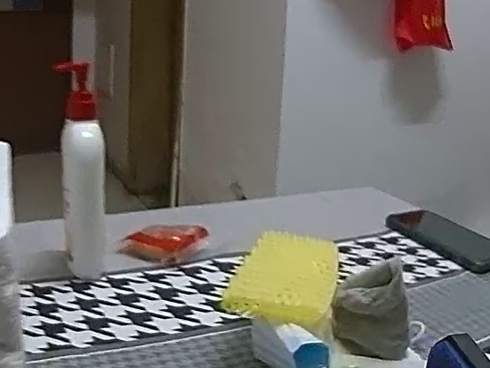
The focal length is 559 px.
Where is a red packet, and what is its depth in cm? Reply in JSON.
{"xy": [162, 240], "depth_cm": 56.6}
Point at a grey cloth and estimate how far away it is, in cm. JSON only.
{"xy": [372, 309], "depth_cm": 37.1}
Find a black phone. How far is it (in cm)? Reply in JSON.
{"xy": [447, 240], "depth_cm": 60.4}
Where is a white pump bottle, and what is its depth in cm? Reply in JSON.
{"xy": [84, 199], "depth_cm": 49.6}
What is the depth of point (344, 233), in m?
0.65
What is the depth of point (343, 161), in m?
1.73
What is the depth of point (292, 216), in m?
0.71
